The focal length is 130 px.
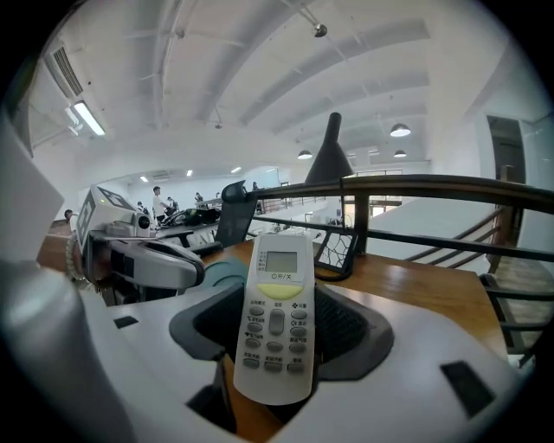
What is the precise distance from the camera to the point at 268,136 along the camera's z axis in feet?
14.64

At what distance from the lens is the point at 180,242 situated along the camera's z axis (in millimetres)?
945

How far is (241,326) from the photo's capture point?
0.07m

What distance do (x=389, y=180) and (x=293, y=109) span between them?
4.13m

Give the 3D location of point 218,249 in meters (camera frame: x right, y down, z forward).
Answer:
(-0.309, 0.147, 0.635)

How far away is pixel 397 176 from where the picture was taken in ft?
1.16

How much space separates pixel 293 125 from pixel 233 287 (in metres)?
5.04

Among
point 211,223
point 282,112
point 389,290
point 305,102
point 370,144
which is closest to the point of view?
point 389,290

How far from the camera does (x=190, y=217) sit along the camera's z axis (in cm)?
135.9

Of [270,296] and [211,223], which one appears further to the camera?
[211,223]

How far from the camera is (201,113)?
8.631 ft

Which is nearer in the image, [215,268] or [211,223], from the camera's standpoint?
[215,268]

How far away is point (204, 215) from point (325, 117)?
435.5 cm

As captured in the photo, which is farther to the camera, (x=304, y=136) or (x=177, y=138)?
(x=304, y=136)

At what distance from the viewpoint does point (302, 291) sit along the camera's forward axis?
87 millimetres

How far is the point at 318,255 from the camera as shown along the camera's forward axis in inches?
16.85

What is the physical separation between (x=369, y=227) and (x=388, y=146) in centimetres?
557.5

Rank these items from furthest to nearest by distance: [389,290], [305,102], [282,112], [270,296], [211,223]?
[282,112], [305,102], [211,223], [389,290], [270,296]

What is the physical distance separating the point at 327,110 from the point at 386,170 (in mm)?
3442

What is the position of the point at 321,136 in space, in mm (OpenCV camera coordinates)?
(1609, -3175, 4275)

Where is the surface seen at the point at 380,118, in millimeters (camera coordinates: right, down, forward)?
(3088, -3128, 2745)

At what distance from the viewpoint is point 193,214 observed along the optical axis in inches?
57.15

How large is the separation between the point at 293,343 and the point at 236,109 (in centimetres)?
438.2
